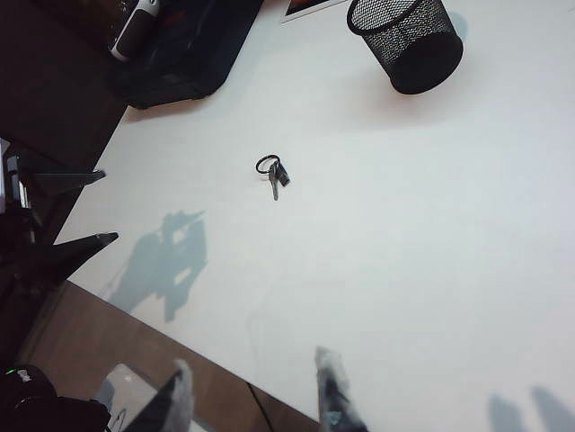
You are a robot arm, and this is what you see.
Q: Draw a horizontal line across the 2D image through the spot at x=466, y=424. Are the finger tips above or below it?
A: above
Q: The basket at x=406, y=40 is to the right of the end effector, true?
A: yes
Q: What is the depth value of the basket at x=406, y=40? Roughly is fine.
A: ~41 cm
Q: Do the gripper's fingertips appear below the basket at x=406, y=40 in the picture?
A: yes
